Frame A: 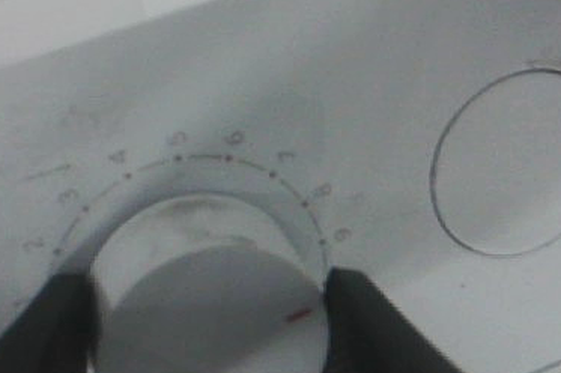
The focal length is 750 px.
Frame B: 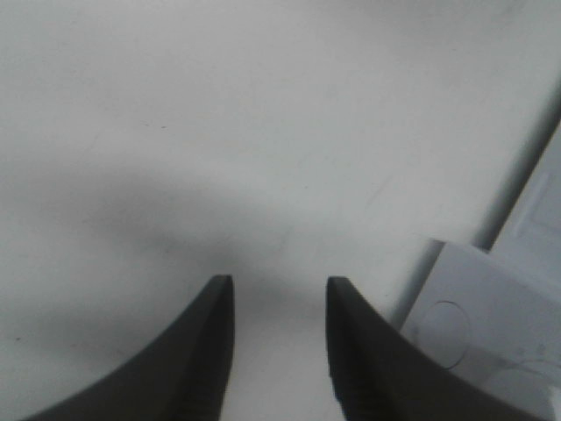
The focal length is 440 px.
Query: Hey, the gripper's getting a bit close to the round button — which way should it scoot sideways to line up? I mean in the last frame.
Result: right
